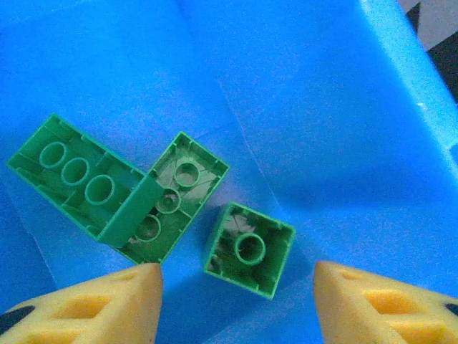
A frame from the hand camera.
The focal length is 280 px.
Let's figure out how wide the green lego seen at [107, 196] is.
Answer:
around 3.1 centimetres
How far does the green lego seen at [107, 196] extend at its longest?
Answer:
around 6.5 centimetres
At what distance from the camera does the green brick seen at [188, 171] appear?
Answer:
around 14.4 centimetres
